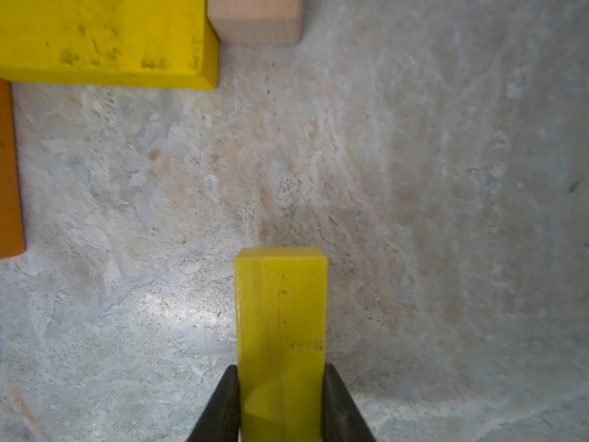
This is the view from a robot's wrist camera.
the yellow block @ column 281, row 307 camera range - 76 mm
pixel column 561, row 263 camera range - 102 mm
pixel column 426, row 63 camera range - 96 mm
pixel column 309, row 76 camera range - 98 mm
